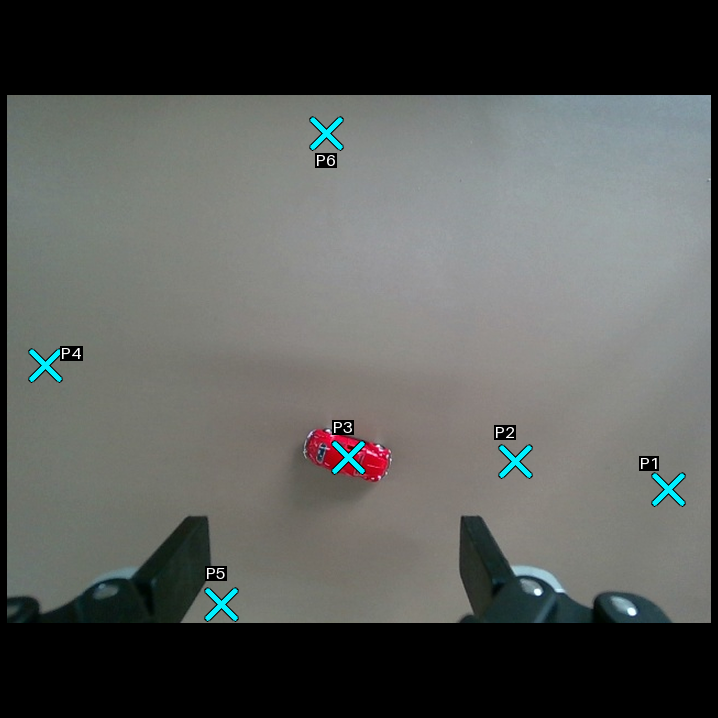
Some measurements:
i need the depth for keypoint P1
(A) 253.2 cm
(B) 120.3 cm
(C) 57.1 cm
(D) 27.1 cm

(C)

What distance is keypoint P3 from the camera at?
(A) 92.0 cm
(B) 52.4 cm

(B)

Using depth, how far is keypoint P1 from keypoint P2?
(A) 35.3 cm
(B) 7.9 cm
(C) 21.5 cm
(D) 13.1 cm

(C)

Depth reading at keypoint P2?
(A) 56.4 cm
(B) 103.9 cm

(A)

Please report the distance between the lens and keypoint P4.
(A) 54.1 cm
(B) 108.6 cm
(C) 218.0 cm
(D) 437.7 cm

(A)

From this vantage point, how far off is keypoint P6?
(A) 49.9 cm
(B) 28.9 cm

(A)

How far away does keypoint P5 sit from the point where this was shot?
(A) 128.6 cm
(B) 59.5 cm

(B)

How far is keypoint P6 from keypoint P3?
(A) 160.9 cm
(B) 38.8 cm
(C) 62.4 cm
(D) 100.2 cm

(B)

